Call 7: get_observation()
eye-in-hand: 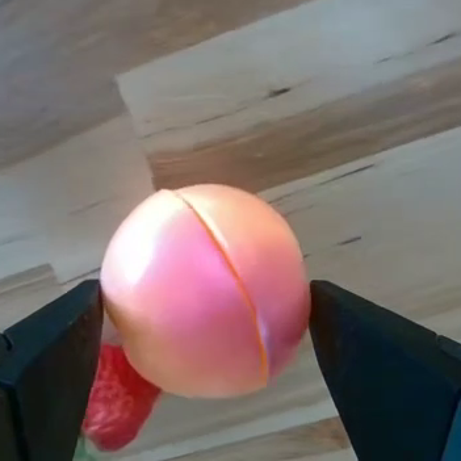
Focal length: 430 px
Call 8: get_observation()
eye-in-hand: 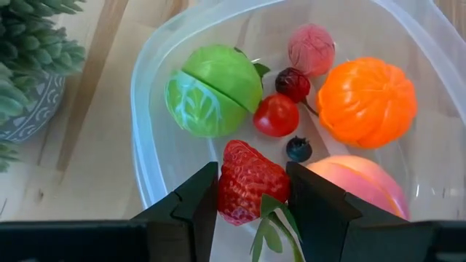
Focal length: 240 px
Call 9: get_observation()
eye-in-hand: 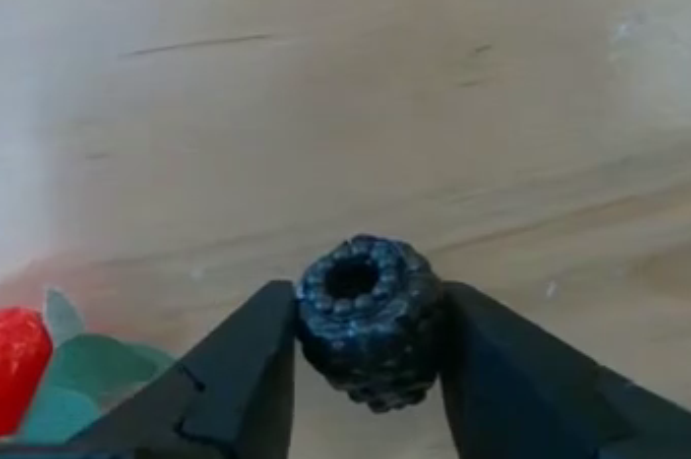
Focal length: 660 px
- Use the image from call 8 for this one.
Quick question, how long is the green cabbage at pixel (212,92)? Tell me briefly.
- Around 0.044 metres, longest side.
